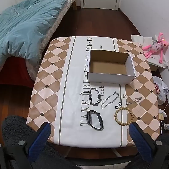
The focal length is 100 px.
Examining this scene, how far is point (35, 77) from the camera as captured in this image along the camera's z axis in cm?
56.7

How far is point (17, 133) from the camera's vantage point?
0.234 m

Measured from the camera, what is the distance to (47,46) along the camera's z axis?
659mm

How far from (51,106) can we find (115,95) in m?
0.255

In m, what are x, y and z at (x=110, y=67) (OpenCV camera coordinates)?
(0.117, -0.077, 0.415)

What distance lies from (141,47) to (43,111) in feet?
2.108

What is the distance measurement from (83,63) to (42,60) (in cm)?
22.4

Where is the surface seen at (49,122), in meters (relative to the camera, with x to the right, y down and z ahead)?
(-0.135, 0.139, 0.321)

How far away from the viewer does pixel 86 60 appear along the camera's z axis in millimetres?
442

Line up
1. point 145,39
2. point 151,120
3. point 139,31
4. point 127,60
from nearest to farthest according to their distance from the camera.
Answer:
1. point 151,120
2. point 127,60
3. point 145,39
4. point 139,31

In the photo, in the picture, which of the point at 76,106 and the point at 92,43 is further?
the point at 92,43

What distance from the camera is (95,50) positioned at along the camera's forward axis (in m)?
0.379

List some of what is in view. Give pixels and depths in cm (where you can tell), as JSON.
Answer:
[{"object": "thin silver chain", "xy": [110, 99]}, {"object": "black smartwatch", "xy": [94, 119], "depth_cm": 32.2}, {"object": "table", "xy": [51, 76], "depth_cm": 41.0}, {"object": "wooden bead bracelet", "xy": [123, 116]}, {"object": "empty open cardboard box", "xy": [111, 67], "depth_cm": 41.7}, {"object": "thick silver chain bracelet", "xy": [94, 96]}]

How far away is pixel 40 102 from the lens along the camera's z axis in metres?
0.357

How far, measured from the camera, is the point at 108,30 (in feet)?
4.310

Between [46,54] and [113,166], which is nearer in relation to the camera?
[113,166]

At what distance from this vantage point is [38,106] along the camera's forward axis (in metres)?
0.350

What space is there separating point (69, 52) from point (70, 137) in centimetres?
39.7
